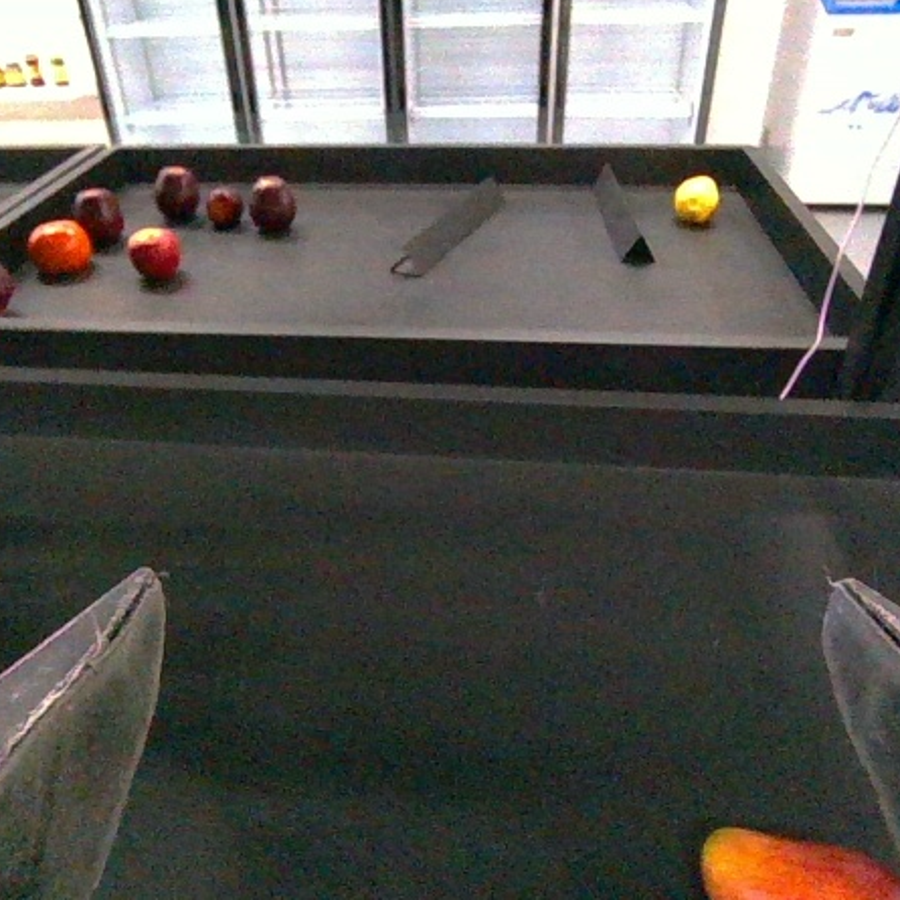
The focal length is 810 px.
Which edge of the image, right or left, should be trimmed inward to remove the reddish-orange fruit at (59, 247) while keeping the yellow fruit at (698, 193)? left
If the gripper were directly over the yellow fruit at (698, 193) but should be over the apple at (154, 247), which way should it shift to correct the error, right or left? left
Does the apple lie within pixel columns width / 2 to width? no
